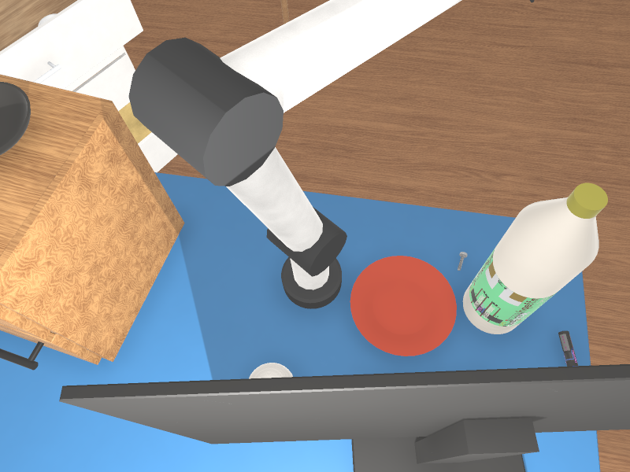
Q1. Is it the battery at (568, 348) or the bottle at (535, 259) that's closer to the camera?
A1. Should be the bottle.

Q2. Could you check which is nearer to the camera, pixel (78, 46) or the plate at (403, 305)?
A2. Looks like the plate at (403, 305).

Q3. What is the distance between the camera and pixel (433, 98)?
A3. 202.7 centimetres, roughly.

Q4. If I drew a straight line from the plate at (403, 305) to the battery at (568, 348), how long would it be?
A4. ~23.6 centimetres

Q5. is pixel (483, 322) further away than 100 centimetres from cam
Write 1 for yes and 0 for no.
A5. 0

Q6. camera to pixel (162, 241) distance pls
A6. 74.5 centimetres, roughly.

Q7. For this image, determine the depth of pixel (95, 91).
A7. That's 149.3 centimetres.

